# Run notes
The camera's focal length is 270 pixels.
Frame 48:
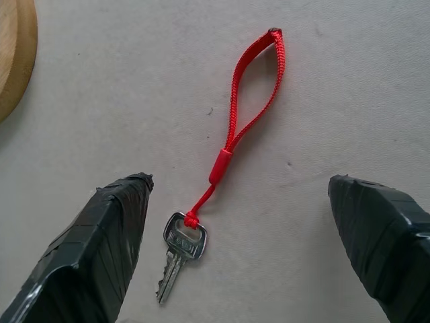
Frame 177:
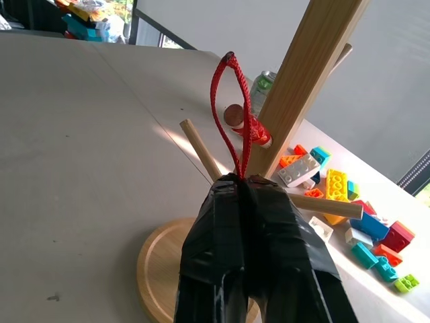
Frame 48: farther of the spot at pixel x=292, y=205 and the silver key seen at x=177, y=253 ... silver key seen at x=177, y=253
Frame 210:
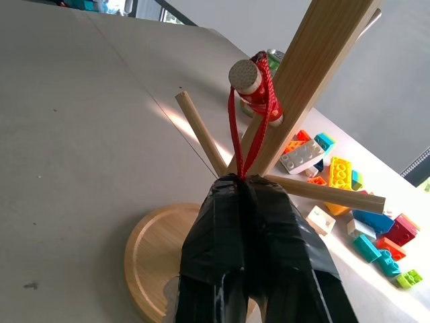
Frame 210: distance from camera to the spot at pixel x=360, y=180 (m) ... 0.460
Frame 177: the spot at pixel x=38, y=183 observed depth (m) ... 0.278
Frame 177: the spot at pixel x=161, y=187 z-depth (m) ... 0.334
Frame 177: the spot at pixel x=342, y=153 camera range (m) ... 0.675
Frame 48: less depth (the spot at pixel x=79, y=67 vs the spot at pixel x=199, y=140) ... spot at pixel x=199, y=140
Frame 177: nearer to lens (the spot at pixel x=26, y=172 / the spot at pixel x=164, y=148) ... spot at pixel x=26, y=172
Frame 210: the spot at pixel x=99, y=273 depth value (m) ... 0.206
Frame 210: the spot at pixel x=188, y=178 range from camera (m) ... 0.322
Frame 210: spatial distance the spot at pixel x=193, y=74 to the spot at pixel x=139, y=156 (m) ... 0.293
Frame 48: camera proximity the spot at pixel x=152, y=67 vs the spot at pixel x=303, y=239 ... spot at pixel x=303, y=239
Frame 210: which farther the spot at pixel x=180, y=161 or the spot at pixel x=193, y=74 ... spot at pixel x=193, y=74
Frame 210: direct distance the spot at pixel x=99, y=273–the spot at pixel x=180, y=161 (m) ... 0.167
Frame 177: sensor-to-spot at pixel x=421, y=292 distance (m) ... 0.351
